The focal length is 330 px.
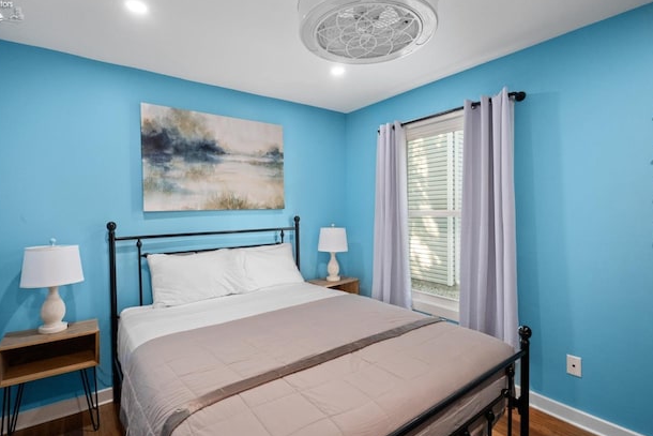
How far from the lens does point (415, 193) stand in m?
3.27

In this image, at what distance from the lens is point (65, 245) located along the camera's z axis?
217cm

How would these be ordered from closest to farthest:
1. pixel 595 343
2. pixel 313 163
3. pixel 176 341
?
1. pixel 176 341
2. pixel 595 343
3. pixel 313 163

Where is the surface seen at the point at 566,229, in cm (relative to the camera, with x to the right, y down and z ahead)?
(157, 8, 216)

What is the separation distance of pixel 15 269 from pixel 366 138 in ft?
10.3

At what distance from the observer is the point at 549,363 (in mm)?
2248

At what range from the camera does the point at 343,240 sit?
3.41 meters

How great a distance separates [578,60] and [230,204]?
2.78 metres

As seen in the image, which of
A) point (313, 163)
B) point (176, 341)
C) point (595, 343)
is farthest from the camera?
point (313, 163)

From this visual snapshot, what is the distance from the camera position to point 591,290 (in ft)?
6.76

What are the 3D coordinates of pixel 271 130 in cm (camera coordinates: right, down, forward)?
(-55, -87, 326)

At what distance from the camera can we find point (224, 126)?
2.96m

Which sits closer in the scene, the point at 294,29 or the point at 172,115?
the point at 294,29

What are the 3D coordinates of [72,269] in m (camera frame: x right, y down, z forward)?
(-1.54, 0.31, 2.00)

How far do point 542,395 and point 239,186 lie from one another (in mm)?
2857

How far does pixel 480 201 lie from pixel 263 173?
6.37 feet

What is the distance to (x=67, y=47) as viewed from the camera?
7.25ft

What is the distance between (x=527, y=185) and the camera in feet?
7.67

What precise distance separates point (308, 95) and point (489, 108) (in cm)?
167

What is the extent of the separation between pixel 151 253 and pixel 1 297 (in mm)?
885

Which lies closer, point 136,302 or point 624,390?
point 624,390

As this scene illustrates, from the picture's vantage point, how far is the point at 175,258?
2536 mm

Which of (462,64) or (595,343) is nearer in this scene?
(595,343)
